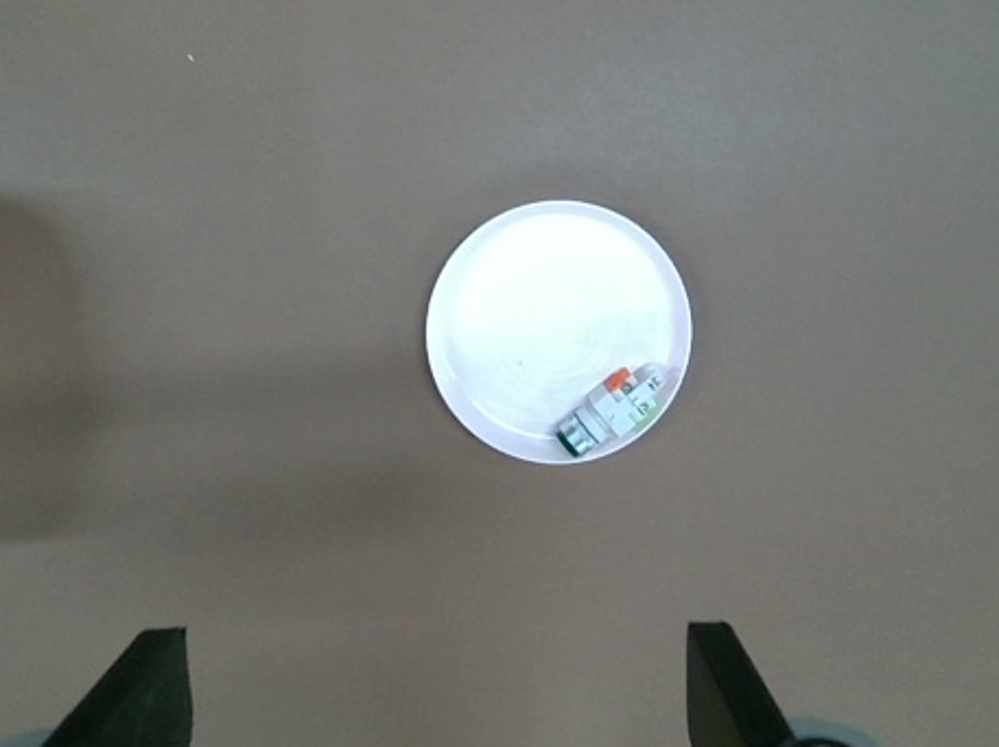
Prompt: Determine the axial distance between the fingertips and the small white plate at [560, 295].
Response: 44 centimetres

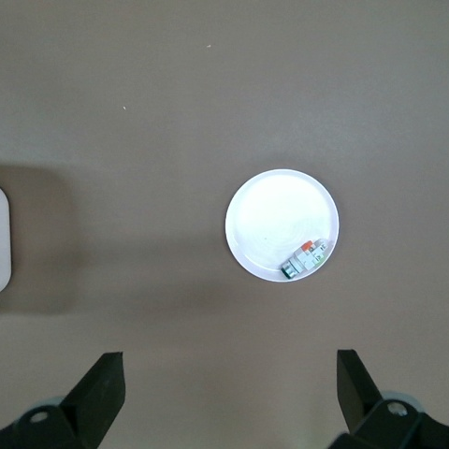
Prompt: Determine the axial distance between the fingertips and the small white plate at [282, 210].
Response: 44 centimetres

